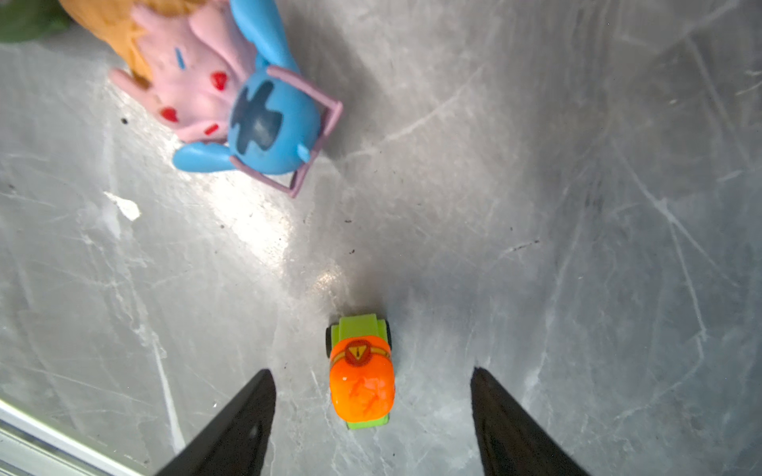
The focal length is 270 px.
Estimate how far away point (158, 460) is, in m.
0.156
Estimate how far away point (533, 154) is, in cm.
11.1
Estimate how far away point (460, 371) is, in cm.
14.9
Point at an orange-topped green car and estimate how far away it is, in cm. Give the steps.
Position in the image: (358, 339)
Opposite edges: (330, 375), (393, 368)
Apparent span = √((393 − 330)² + (375 − 368)²) = 63 px
Actual span ≈ 2.4 cm
Depth = focal length × actual span / apparent span = 270 × 2.4 / 63 = 10.3 cm
